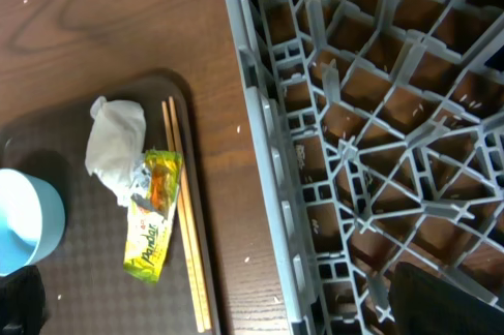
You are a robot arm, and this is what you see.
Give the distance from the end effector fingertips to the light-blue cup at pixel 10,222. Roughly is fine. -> ~0.43m
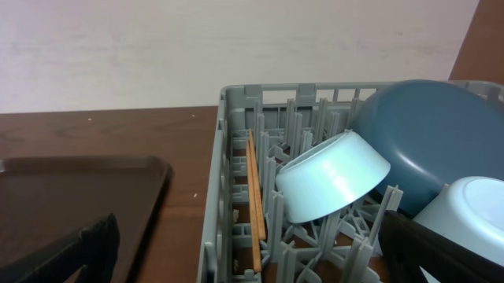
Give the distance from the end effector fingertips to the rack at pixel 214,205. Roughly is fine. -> ~0.11m
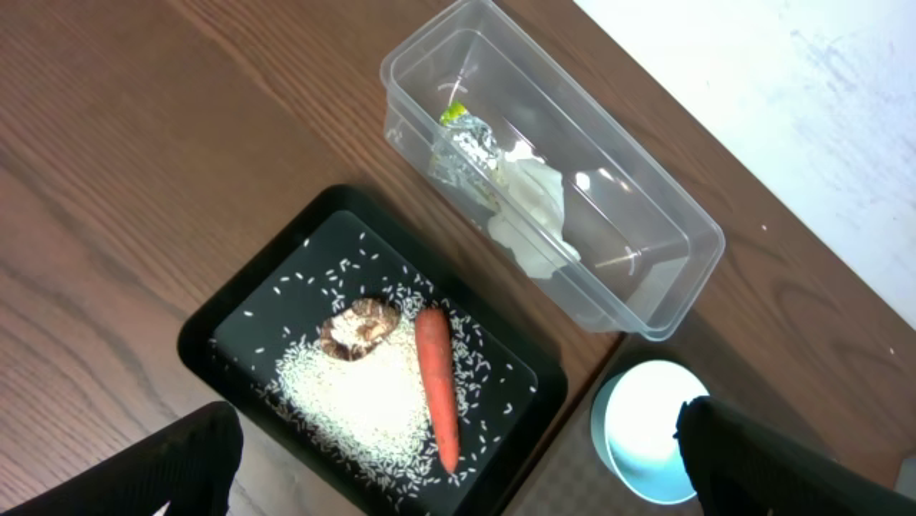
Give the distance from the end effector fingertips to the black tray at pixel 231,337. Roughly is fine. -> ~0.33m
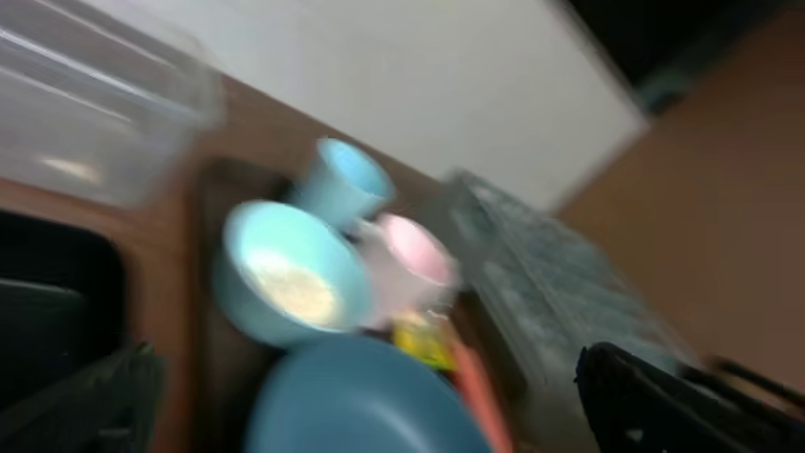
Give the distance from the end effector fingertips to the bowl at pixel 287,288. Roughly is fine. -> ~0.27m
